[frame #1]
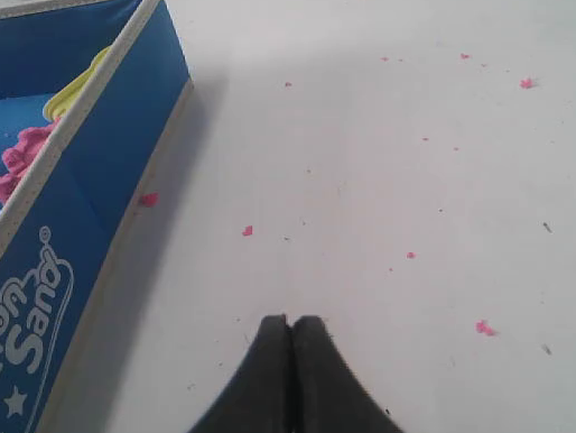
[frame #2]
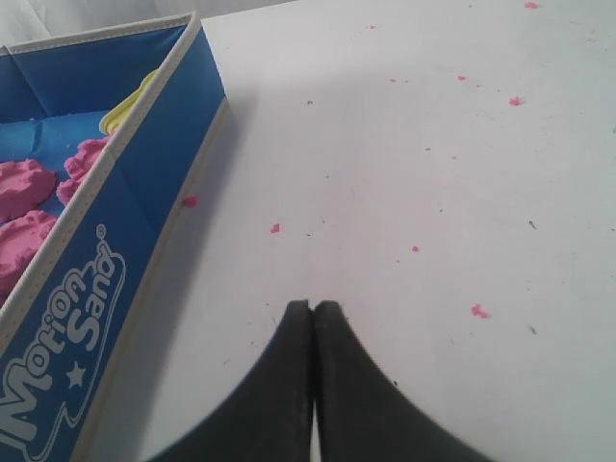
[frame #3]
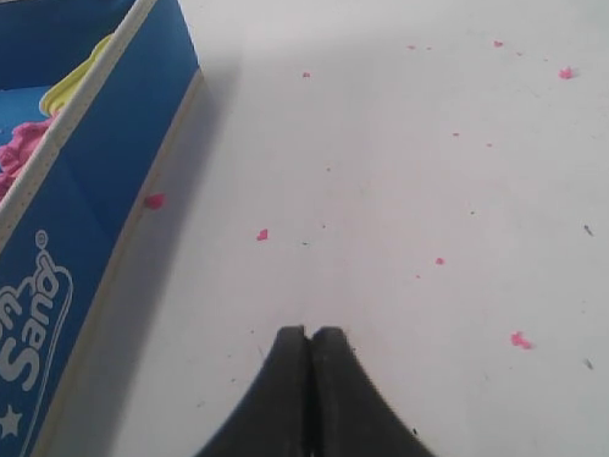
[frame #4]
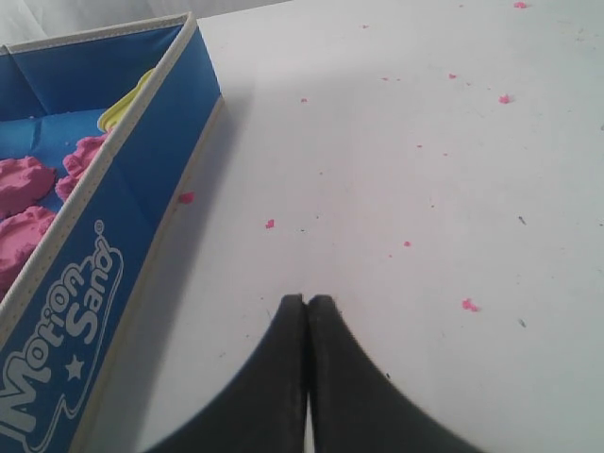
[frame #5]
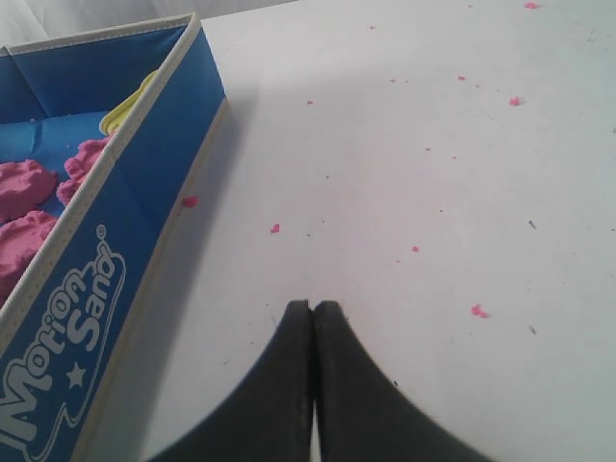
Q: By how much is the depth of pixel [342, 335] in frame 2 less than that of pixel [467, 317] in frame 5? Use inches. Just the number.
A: 6.3
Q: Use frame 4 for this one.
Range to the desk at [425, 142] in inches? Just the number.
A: 14.7
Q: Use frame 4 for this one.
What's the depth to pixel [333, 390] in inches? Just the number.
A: 3.0
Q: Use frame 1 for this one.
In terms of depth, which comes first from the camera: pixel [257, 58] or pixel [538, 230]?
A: pixel [538, 230]
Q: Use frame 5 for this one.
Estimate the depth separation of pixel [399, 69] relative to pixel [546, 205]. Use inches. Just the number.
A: 6.3
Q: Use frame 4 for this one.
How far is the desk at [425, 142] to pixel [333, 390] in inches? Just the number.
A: 12.7
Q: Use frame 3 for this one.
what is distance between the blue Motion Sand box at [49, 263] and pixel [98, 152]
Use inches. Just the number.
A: 2.9
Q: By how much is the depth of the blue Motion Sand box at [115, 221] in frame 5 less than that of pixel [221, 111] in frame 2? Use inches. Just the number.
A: 6.9
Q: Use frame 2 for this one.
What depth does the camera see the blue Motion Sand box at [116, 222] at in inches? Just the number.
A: 11.3
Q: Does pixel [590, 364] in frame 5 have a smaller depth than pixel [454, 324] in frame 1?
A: yep
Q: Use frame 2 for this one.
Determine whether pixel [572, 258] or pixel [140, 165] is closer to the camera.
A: pixel [572, 258]
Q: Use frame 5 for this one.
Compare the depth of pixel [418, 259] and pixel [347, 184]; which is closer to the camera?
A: pixel [418, 259]
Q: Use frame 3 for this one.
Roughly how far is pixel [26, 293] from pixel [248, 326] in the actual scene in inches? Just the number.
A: 3.9
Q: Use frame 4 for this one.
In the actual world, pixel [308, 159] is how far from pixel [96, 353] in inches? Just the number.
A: 8.3
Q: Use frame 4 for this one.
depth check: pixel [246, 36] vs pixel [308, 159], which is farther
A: pixel [246, 36]
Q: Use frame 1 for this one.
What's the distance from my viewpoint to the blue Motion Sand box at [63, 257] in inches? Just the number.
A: 11.2
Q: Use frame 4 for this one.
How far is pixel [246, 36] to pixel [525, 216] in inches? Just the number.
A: 16.5
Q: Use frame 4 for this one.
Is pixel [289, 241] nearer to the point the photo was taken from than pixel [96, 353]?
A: nope
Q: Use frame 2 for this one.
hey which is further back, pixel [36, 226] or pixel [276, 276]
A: pixel [36, 226]
